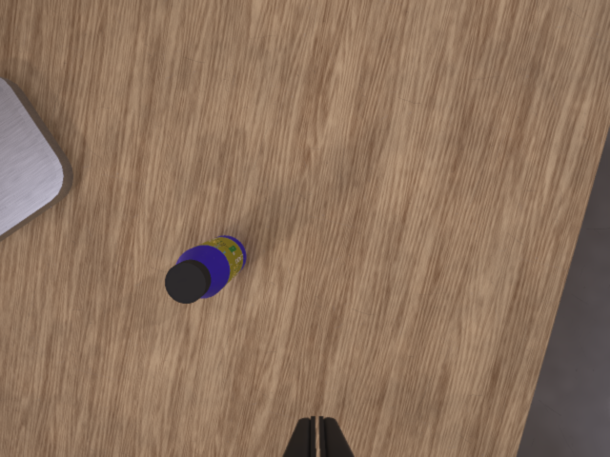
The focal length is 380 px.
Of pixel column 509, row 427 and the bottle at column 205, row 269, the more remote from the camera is pixel column 509, row 427.
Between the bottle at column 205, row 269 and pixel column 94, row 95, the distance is 22.9 centimetres.
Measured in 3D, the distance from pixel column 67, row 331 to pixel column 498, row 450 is 46.3 centimetres.
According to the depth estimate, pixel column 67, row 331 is 40.2 centimetres from the camera.
